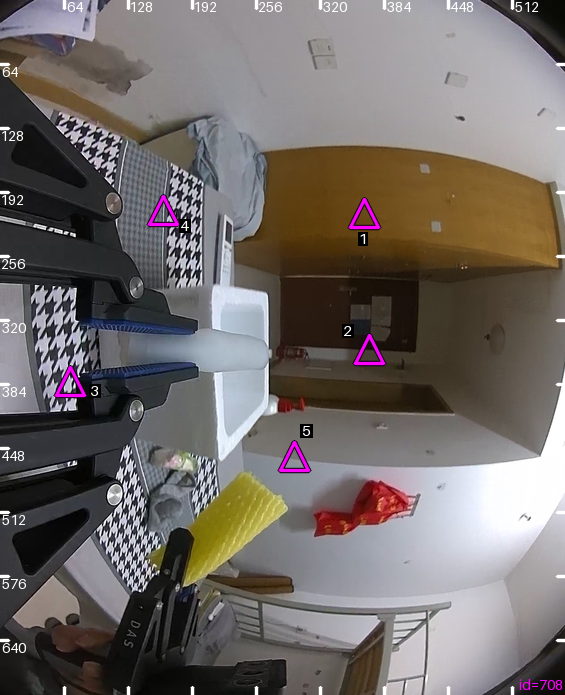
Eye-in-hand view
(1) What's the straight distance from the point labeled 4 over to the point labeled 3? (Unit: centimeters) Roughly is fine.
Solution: approximately 30 centimetres
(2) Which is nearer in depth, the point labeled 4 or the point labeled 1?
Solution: the point labeled 4
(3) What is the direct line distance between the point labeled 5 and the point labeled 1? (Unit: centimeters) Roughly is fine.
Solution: approximately 147 centimetres
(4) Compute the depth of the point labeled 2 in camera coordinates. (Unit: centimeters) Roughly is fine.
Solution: approximately 397 centimetres
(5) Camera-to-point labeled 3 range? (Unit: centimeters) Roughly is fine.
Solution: approximately 24 centimetres
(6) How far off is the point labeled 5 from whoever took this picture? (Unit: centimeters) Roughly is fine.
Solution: approximately 159 centimetres
